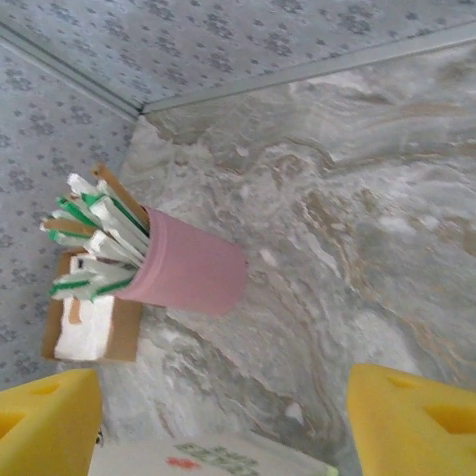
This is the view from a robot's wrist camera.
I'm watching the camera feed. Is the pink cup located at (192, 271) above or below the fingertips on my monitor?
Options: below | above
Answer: above
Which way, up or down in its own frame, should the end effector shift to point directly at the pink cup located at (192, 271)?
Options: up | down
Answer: down
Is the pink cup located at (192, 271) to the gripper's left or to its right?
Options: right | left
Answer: left
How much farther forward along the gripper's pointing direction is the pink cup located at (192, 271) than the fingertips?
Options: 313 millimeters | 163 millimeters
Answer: 313 millimeters
